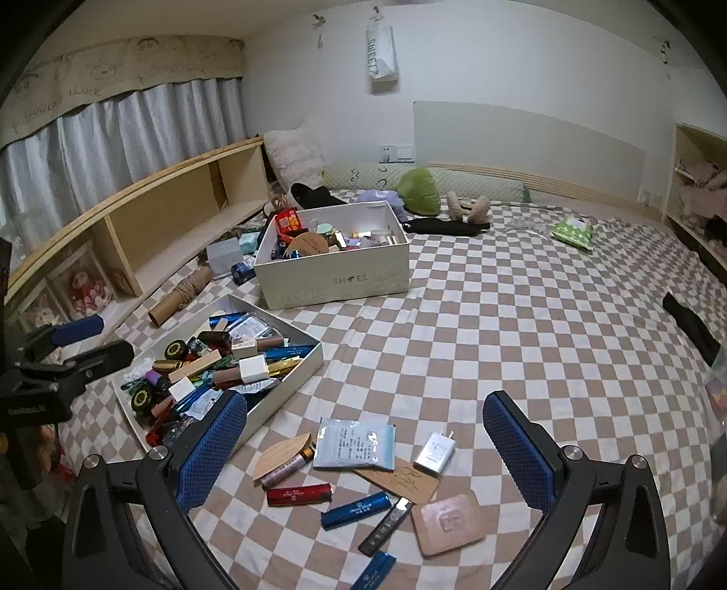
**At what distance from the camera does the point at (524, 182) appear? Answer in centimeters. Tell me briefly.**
Maybe 96.8 centimetres.

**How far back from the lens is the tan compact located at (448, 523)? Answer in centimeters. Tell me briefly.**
It's about 21.9 centimetres away.

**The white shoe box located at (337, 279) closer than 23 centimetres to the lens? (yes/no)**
No.

